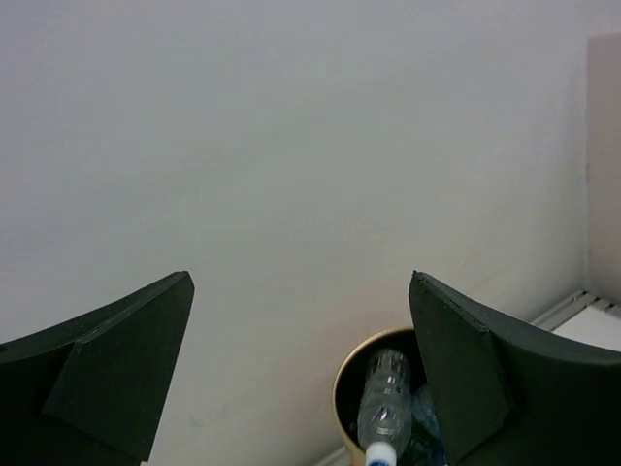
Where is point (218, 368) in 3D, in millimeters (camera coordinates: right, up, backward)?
(-151, -214, -600)

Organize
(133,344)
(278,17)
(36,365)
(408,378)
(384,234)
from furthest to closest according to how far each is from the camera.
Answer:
(384,234) → (408,378) → (278,17) → (133,344) → (36,365)

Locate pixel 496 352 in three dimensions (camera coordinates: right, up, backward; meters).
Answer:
(0.038, -0.025, -0.079)

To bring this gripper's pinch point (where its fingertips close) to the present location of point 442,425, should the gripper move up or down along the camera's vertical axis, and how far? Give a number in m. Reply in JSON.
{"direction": "down", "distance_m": 0.039}

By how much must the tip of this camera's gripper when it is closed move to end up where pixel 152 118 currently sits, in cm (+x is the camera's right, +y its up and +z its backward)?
(-18.8, 15.7, -30.8)

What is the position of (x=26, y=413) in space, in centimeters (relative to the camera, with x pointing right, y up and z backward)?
(-5.0, -3.1, -6.5)

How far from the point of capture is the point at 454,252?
720 mm

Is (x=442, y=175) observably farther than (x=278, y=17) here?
Yes

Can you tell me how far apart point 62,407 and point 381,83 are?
0.569m

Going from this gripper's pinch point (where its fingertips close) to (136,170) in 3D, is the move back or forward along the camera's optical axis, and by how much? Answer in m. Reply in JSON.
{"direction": "forward", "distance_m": 0.318}

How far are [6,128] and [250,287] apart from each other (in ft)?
1.154

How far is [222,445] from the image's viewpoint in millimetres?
645

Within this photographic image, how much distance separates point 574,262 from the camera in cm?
86.9

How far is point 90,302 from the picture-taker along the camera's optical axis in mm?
496

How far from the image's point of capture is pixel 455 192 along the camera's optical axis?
2.221 feet

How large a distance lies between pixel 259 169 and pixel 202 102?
0.370ft

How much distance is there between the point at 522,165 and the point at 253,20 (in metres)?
0.551

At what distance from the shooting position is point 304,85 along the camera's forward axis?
51.7 cm

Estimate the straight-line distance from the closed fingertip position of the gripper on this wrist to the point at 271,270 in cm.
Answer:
44.0

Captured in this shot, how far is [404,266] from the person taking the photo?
682mm

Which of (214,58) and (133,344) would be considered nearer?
(133,344)

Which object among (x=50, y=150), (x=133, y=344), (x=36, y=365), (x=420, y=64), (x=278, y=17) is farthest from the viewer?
(x=420, y=64)

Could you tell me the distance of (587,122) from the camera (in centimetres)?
74.6

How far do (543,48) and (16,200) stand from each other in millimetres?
823

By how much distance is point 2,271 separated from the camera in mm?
446

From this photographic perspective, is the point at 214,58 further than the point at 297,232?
No

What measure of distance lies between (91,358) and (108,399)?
14 mm
